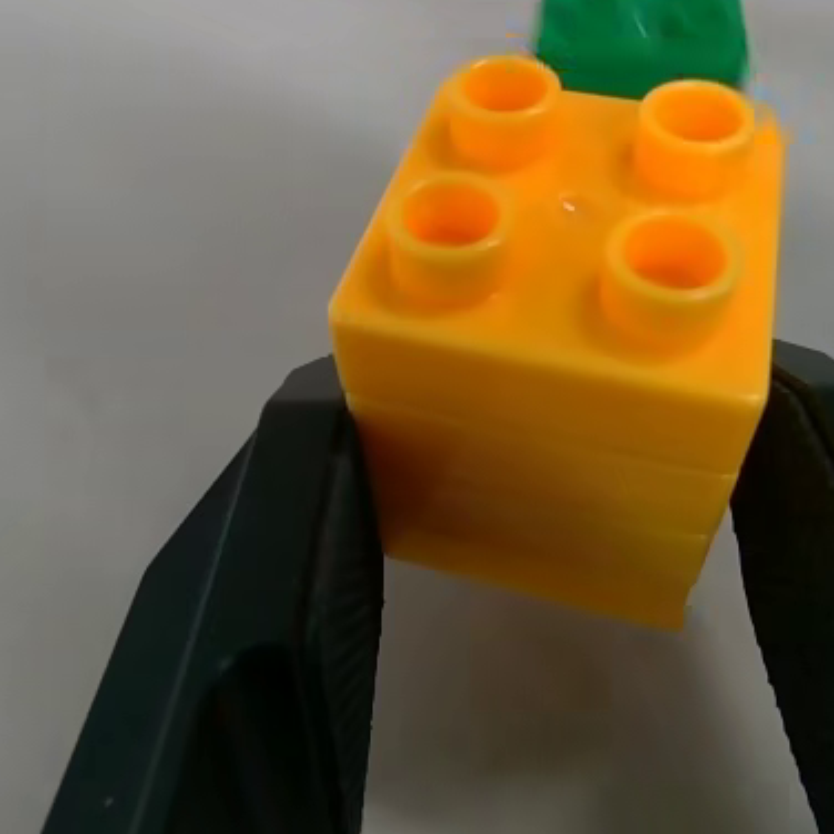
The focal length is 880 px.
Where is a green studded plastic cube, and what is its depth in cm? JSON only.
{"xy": [631, 21], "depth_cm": 14.0}
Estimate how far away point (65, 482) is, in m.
0.114
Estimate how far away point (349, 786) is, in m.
0.067
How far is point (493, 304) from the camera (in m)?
0.071
